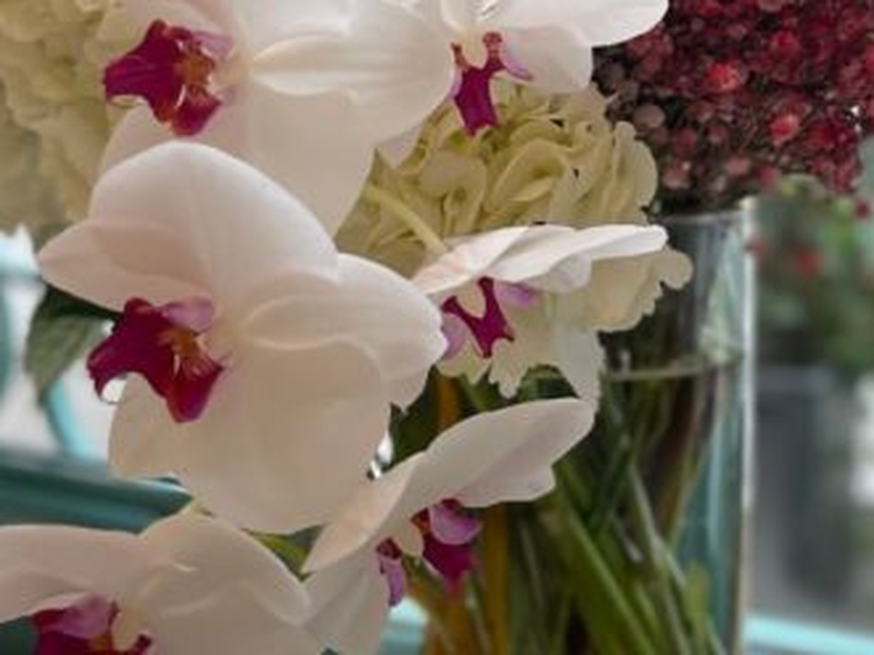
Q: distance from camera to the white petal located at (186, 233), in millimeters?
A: The depth is 934 mm.
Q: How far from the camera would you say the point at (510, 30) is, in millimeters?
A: That's 995 mm.
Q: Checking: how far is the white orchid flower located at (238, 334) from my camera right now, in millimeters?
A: The camera is 950 mm from the white orchid flower located at (238, 334).
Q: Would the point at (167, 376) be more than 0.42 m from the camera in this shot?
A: yes
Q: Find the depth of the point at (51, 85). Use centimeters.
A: Close to 109.3 cm.
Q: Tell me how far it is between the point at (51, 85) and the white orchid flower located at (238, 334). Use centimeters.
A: About 17.0 cm, straight-line.
